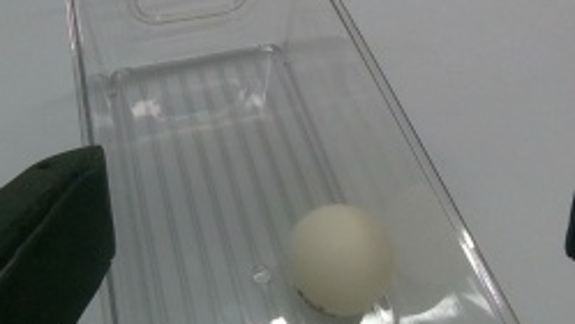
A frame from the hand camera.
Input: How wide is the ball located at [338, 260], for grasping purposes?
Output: ~3.8 centimetres
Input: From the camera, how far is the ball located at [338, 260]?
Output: ~17.4 centimetres
